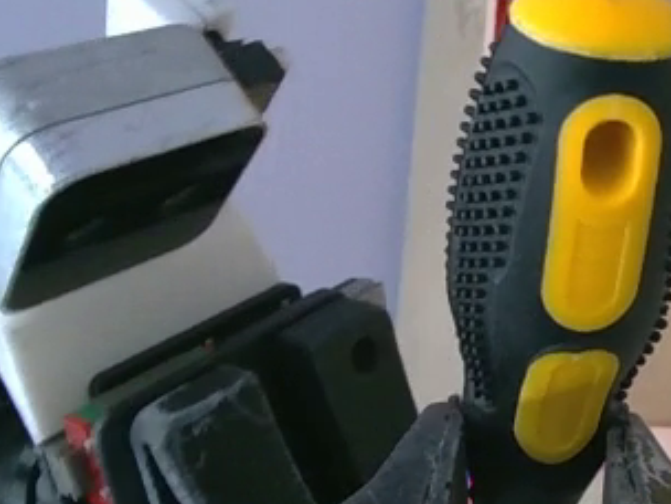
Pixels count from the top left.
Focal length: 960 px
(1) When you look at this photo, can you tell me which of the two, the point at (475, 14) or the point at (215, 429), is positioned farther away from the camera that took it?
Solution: point at (475, 14)
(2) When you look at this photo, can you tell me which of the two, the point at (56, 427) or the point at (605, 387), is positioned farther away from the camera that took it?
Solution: point at (56, 427)
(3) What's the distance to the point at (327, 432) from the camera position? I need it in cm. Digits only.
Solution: 19.2
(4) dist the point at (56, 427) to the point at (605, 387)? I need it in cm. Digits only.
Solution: 10.8
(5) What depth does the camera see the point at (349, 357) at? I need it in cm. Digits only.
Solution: 19.5
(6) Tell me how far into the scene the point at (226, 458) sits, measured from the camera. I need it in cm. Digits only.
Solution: 17.5
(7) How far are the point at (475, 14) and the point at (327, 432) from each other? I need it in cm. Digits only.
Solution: 61.1
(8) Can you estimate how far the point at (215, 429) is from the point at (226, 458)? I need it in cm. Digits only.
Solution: 0.5
